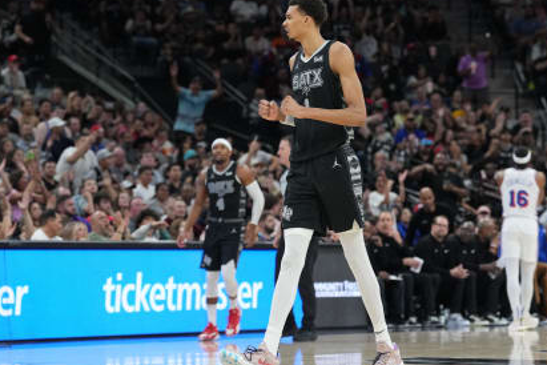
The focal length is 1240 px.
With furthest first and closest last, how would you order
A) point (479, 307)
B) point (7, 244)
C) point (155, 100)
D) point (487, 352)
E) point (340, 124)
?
point (155, 100) → point (479, 307) → point (7, 244) → point (487, 352) → point (340, 124)

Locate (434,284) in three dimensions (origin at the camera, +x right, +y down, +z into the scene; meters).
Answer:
(2.32, 1.47, 17.89)

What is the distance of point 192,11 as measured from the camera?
24235 mm

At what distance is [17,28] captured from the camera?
21.8m

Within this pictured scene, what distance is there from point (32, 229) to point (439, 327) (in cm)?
576

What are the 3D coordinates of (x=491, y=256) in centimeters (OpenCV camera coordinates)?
(331, 112, 1876)

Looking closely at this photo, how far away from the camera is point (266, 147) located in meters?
22.3

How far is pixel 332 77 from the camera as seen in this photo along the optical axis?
8354mm

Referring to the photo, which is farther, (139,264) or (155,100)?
(155,100)

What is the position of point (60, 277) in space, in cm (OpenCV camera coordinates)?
(-233, 104, 1372)

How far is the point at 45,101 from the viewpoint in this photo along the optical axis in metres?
18.9

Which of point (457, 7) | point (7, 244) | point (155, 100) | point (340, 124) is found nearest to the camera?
point (340, 124)

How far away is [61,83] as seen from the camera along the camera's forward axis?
22.8 metres

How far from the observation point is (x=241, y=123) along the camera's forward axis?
22.9 meters

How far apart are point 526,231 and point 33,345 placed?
21.0ft

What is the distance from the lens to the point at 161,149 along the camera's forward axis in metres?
20.1

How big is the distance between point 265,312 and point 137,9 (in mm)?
9787

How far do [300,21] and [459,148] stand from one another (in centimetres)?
1387

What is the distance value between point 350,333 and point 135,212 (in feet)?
11.5

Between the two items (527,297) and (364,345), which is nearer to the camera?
(364,345)

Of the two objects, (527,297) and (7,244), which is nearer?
(7,244)

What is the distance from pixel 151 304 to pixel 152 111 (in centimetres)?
775

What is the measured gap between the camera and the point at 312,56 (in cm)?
850
